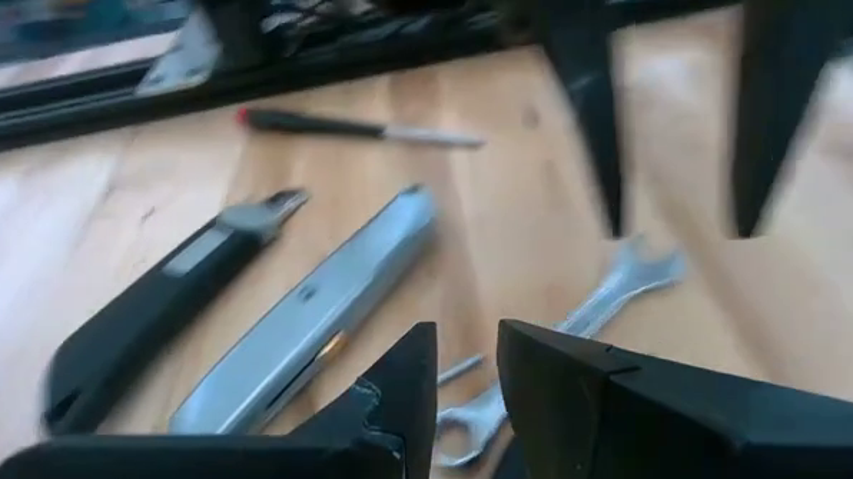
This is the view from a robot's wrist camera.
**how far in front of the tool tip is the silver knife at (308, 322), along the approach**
6.5 cm

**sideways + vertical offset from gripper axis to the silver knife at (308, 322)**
left: 5.9 cm / down: 2.9 cm

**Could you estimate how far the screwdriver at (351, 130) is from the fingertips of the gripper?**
21.3 cm

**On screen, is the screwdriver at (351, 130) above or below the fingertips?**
above

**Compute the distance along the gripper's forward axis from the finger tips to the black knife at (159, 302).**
8.3 cm

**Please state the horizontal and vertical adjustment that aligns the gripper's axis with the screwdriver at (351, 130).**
left: 6.2 cm / up: 3.4 cm

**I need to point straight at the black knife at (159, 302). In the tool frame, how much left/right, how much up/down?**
left: 12.8 cm / down: 2.8 cm

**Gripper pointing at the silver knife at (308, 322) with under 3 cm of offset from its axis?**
no

